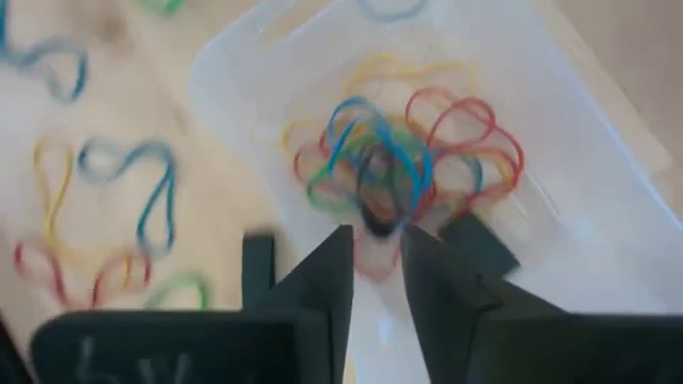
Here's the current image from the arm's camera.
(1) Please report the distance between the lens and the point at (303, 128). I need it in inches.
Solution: 9.1 inches
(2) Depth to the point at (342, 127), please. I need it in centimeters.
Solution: 22.6 centimeters
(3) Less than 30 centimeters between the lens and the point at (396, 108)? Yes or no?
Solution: yes
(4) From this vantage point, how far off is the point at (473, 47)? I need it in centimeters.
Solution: 21.1 centimeters
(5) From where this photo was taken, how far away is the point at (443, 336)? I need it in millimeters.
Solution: 76 millimeters
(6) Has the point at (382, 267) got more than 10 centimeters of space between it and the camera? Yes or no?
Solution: yes
